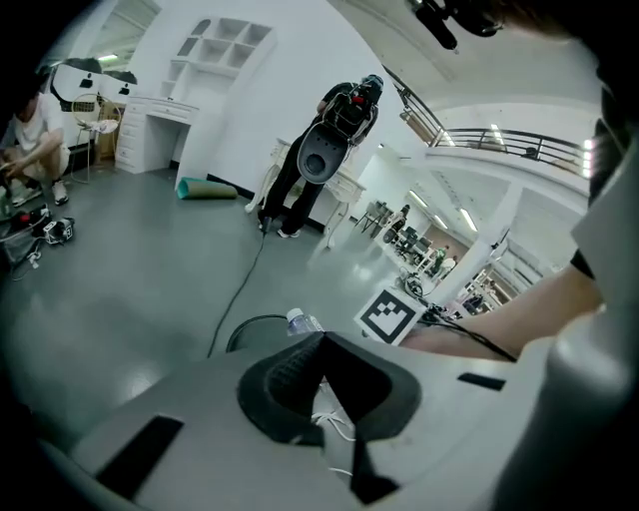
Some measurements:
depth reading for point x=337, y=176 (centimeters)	133
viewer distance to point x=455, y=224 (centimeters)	547
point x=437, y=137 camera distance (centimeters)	267
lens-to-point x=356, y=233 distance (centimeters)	348
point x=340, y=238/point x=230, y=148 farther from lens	point x=340, y=238
